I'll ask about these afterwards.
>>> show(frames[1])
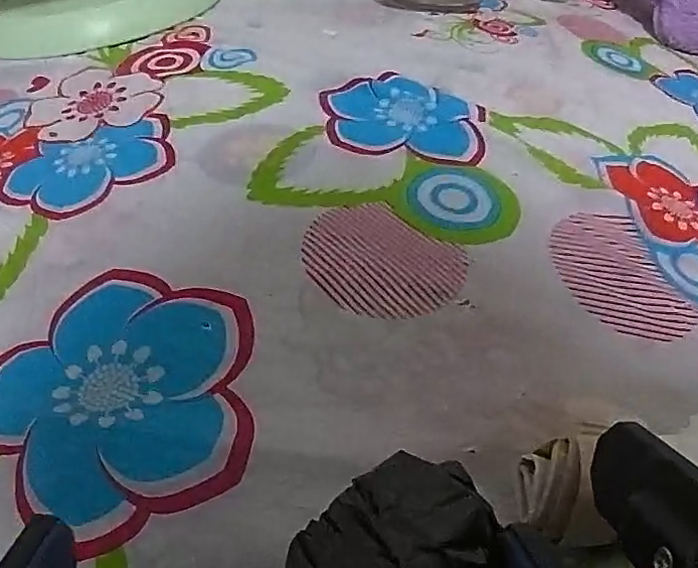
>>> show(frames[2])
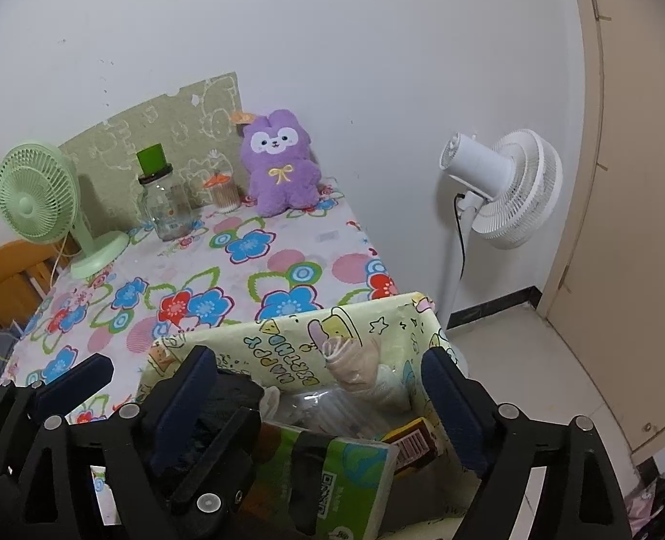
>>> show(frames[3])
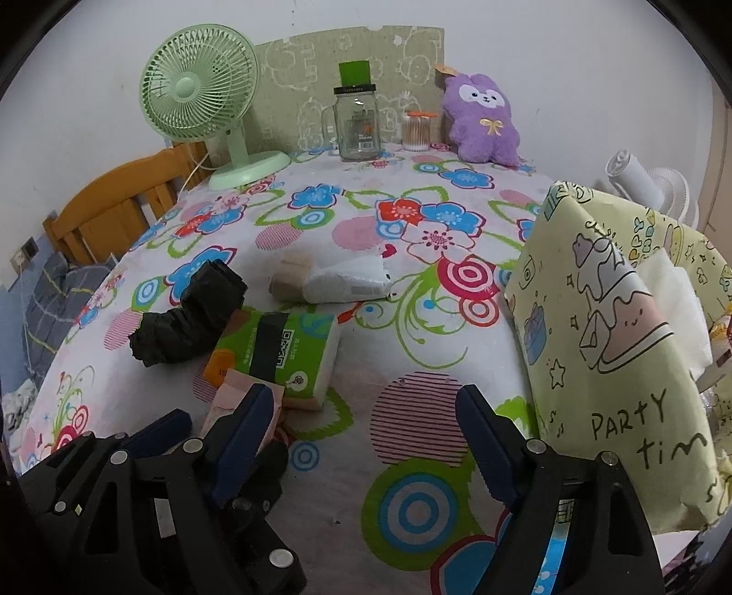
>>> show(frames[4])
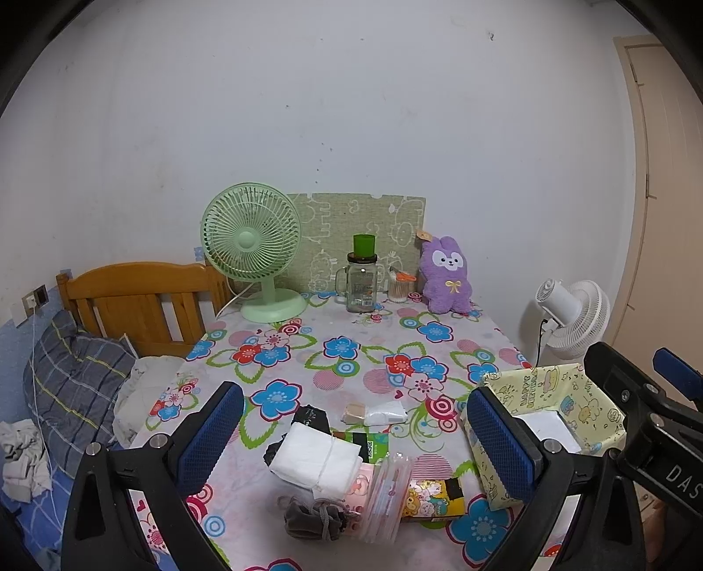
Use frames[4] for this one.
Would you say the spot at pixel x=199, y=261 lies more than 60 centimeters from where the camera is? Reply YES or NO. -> YES
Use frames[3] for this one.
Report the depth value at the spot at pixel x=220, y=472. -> around 6.4 centimeters
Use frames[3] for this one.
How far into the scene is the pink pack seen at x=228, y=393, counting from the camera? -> around 13.5 centimeters
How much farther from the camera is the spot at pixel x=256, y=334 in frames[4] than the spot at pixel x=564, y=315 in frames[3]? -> 47.4 centimeters
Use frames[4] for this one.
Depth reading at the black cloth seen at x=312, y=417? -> around 31.7 centimeters
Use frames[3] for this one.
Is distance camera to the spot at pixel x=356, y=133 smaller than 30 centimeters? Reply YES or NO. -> NO
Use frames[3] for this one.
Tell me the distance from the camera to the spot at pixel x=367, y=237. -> around 26.1 centimeters
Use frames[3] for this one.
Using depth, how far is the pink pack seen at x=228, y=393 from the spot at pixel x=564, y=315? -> around 16.9 centimeters
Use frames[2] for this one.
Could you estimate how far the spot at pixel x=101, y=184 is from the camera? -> around 53.6 centimeters
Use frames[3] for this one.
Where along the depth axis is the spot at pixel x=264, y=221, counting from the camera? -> around 31.0 centimeters
